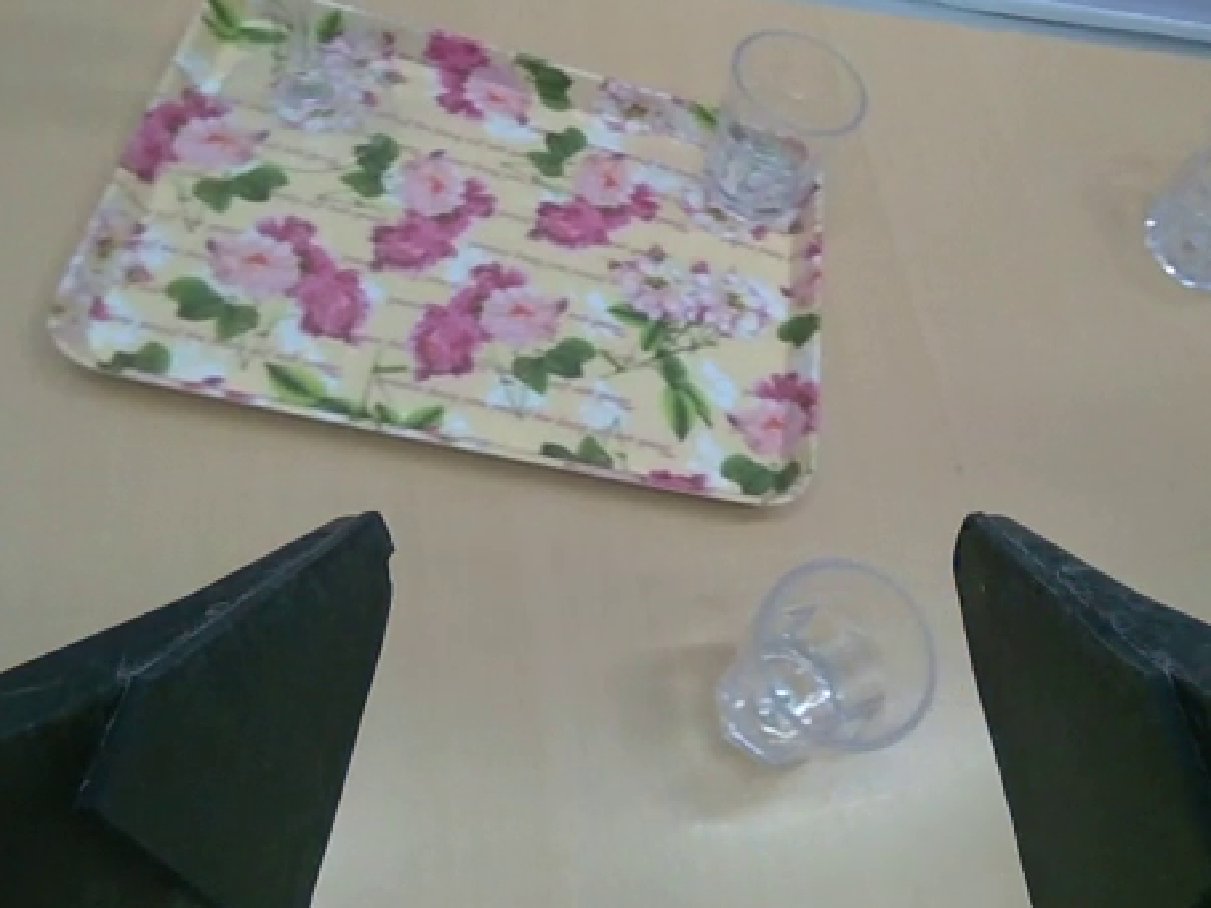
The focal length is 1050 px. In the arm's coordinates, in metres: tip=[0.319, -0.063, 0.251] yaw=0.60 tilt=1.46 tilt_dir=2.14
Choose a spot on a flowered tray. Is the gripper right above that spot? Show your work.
Flowered tray: pixel (483, 259)
Where the gripper would land: (494, 845)
Gap right in the image ≈ -0.032 m
Gap up in the image ≈ 0.234 m
Image right, in the arm's axes = (cos(yaw), sin(yaw)) = (cos(0.60), sin(0.60)) = (0.825, 0.565)
Image up, in the arm's axes = (-sin(yaw), cos(yaw)) = (-0.565, 0.825)
Move = gap right · image right + gap up · image up = -0.032 · (0.825, 0.565) + 0.234 · (-0.565, 0.825) = (-0.159, 0.175) m
New position = tip + move = (0.319, -0.063) + (-0.159, 0.175) = (0.160, 0.112) m
Length of the move = √((-0.159)² + 0.175²) = 0.236 m
Lined up (within 0.02 m)? 0.236 ≥ 0.02, so no
